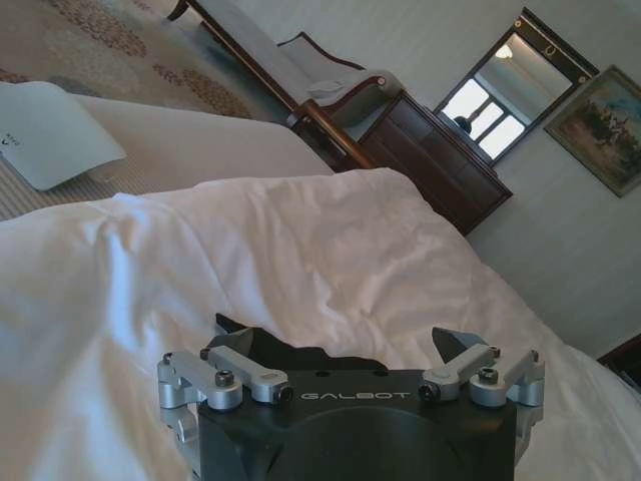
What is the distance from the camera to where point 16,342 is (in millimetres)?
262

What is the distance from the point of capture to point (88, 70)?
1.816 meters

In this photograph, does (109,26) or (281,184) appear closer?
(281,184)

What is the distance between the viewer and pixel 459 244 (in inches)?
55.40

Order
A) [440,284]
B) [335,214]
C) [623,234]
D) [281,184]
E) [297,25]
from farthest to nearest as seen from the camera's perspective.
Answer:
[297,25], [623,234], [440,284], [335,214], [281,184]

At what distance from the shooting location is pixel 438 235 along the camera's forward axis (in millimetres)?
1303

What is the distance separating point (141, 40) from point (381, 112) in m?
1.790

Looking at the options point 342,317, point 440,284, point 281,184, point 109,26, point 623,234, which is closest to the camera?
point 342,317

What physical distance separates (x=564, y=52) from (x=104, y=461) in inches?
145.04

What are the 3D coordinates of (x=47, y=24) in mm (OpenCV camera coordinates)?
(-1302, -1053, 1860)

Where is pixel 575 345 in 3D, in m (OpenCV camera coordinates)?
(2.161, 0.842, 3.355)

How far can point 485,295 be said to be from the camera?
1.197m

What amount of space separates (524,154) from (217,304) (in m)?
3.396

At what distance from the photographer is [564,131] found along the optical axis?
306.4 cm

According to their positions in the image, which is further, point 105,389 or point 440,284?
point 440,284

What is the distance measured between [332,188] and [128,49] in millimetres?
2093

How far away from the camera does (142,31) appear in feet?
8.600

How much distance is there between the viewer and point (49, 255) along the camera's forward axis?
294 millimetres

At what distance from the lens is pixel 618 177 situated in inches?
118.33

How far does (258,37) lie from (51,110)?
10.023 ft

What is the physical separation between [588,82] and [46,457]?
371.4cm

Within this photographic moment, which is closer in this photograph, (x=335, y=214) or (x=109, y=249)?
(x=109, y=249)

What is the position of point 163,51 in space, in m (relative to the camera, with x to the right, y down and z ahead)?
(-1.068, -1.312, 2.640)
